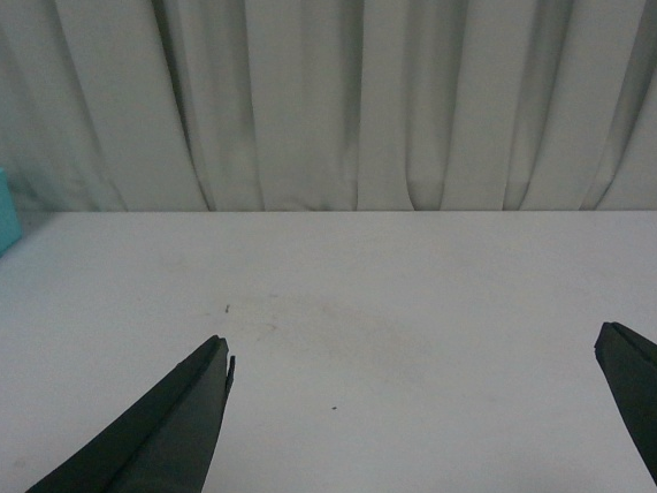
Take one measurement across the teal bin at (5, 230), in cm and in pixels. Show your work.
Physical size: about 9.9 cm
Edges: (5, 173), (5, 250)
Apparent size = 250 - 173 = 77 px
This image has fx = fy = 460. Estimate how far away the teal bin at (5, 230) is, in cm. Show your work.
Distance from the camera = focal length * physical size / apparent size = 460 * 9.9 / 77 = 59.1 cm
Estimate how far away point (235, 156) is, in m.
0.626
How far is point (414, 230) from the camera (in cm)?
64.3
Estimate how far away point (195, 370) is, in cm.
8.5
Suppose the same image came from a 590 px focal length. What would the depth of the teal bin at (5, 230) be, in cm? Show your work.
Distance from the camera = focal length * physical size / apparent size = 590 * 9.9 / 77 = 75.9 cm
